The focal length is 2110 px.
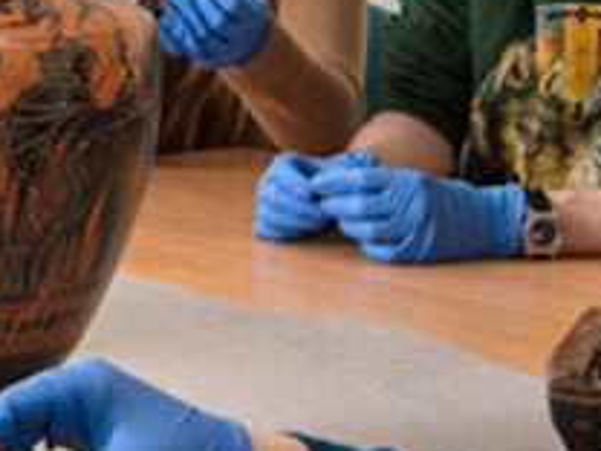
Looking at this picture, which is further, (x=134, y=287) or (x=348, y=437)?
(x=134, y=287)

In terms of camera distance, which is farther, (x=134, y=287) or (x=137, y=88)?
(x=134, y=287)

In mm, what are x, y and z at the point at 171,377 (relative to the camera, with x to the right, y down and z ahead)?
(-101, 119, 1663)

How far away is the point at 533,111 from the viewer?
98.2 inches

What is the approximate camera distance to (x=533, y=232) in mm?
2077

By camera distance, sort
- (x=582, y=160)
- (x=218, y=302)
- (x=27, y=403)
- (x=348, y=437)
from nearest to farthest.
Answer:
(x=27, y=403)
(x=348, y=437)
(x=218, y=302)
(x=582, y=160)

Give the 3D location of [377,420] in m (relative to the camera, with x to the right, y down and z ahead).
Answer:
(0.06, 0.14, 1.58)

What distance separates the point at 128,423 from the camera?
4.00 feet

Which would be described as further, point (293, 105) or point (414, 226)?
point (293, 105)

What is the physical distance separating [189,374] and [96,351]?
0.11 meters

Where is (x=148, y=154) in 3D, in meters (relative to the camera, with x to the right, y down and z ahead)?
(-0.11, -0.05, 1.47)

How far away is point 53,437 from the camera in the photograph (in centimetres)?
125

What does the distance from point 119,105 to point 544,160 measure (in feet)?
3.72

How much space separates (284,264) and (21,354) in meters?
0.66

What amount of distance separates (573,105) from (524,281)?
1.69 ft

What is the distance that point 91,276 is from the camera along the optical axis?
144 centimetres

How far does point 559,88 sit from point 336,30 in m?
0.38

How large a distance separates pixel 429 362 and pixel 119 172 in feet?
1.34

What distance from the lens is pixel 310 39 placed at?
2739 millimetres

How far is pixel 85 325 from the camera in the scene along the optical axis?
1469 millimetres

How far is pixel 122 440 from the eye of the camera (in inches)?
47.6

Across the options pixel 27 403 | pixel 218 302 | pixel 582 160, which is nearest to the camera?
pixel 27 403

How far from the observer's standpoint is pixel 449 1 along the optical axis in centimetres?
272
